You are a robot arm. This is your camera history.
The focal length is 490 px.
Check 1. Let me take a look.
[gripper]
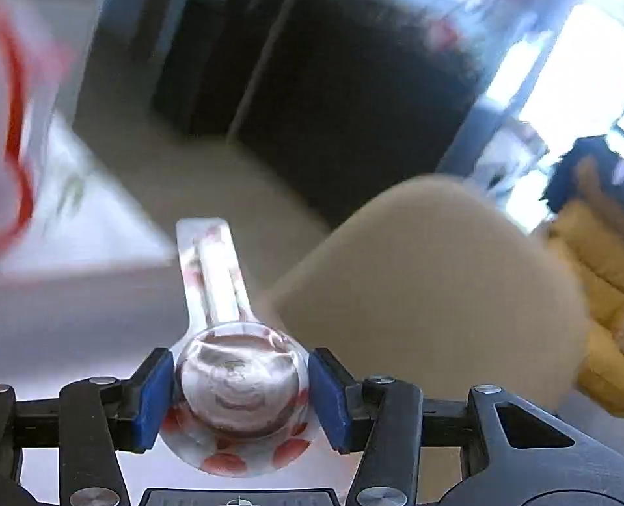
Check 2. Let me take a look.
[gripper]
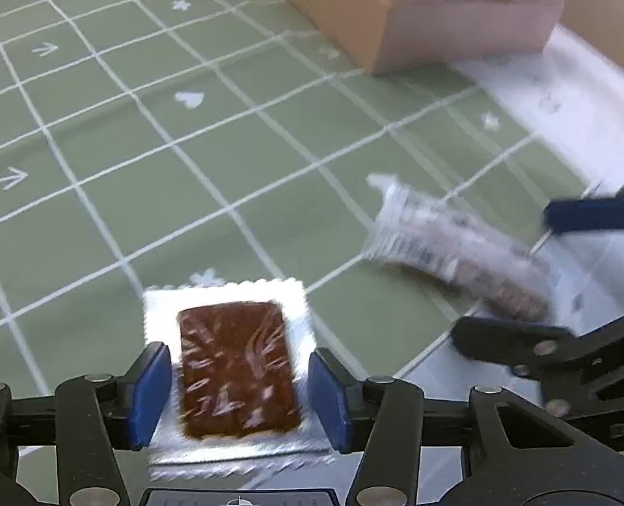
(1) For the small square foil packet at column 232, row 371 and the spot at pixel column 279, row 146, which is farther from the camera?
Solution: the spot at pixel column 279, row 146
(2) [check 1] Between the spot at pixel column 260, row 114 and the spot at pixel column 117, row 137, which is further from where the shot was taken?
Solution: the spot at pixel column 260, row 114
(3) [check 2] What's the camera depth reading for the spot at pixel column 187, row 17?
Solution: approx. 0.29 meters
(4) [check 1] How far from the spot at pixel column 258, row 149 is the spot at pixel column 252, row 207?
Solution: approx. 0.45 meters
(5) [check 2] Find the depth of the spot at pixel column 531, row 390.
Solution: approx. 0.19 meters
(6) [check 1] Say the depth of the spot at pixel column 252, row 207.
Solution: approx. 2.13 meters
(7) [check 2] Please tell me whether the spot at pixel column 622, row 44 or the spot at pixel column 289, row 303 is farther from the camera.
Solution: the spot at pixel column 622, row 44
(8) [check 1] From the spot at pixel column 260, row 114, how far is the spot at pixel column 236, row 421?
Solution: approx. 2.39 meters
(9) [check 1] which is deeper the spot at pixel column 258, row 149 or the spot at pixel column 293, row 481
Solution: the spot at pixel column 258, row 149
